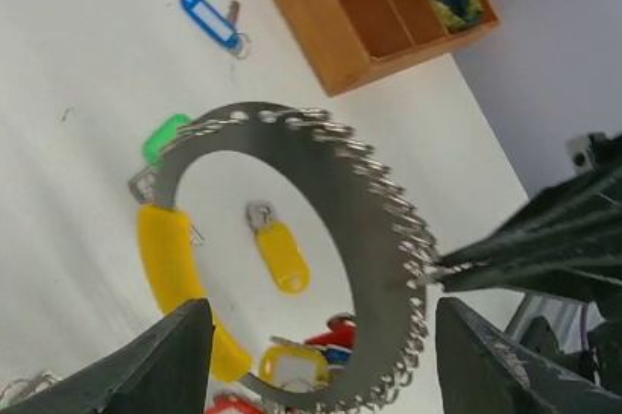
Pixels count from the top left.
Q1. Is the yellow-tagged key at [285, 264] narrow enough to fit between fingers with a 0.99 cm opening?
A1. No

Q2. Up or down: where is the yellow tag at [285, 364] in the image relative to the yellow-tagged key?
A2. Down

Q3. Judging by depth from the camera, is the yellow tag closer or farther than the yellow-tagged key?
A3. Closer

